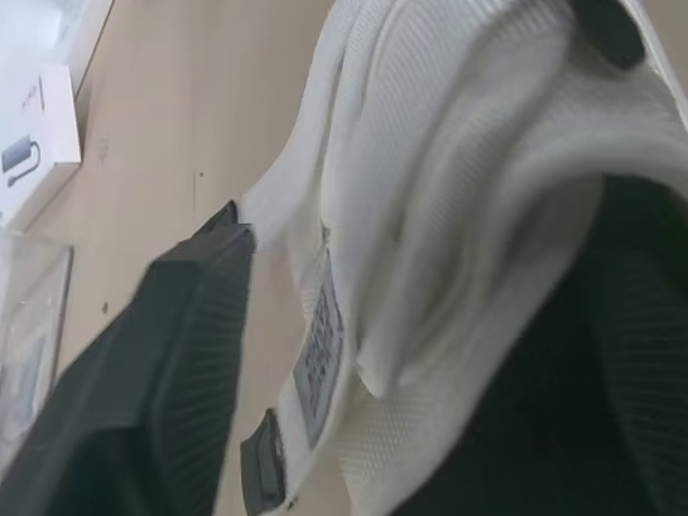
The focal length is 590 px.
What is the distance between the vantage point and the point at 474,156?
7.7 centimetres

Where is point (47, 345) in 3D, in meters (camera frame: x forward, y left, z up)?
(0.433, 0.212, -0.062)

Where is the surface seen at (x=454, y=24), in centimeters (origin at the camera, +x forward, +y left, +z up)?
(7.8, -1.5, 3.2)

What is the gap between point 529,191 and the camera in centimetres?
7.5

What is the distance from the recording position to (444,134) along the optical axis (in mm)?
79

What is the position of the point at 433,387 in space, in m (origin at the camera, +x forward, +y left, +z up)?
(0.106, -0.016, -0.023)

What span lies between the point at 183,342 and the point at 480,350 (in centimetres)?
4.9

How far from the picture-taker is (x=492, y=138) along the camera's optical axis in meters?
0.076

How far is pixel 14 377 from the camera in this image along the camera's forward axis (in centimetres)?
47.2

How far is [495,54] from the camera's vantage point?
7.6 cm

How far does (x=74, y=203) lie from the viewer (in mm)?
504

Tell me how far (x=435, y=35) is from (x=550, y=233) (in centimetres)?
3.3

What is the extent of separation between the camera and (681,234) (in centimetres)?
7.7

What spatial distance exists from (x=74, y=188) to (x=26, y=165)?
0.097 m

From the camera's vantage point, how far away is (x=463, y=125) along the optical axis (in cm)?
7.7

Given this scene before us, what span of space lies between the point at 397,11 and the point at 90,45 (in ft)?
2.060

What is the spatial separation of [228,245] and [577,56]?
5.5cm

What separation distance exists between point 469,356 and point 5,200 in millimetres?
615
